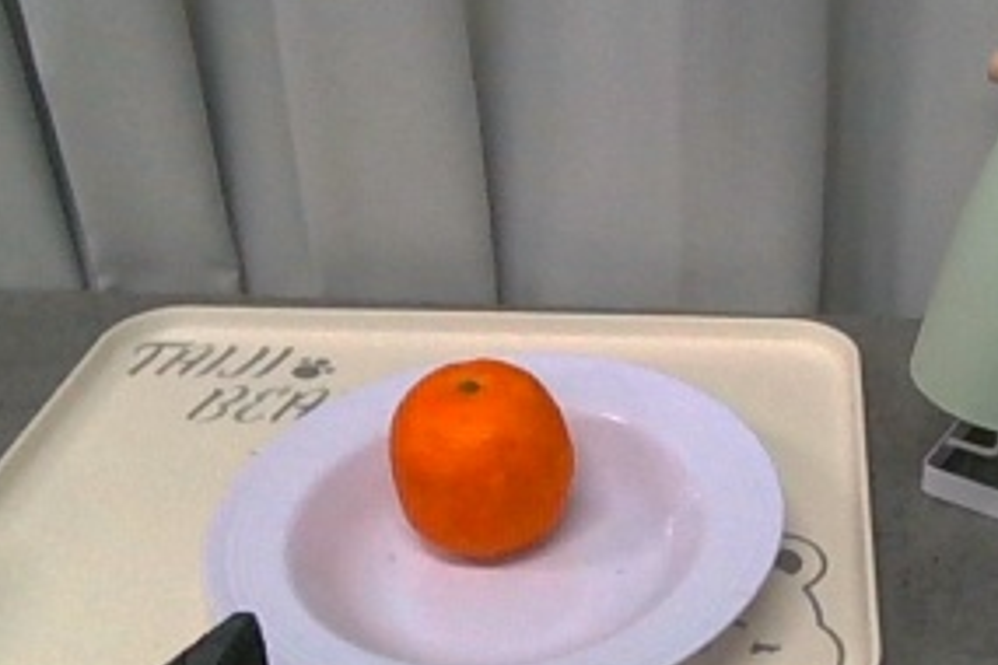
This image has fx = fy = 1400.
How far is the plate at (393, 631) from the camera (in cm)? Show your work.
True size ≈ 21.8 cm
Edges: (207, 581), (783, 499)
Size in the image = √((783 - 207)² + (581 - 499)²) = 582 px
Depth = focal length · true size / size in the image = 1400 · 21.8 / 582 = 52.4 cm
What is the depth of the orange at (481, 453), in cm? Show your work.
True size ≈ 7.8 cm
Edges: (481, 358), (481, 558)
Size in the image = 558 - 358 = 200 px
Depth = focal length · true size / size in the image = 1400 · 7.8 / 200 = 54.6 cm
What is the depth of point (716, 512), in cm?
55.0
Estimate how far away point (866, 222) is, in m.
0.73
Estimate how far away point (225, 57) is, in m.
0.71
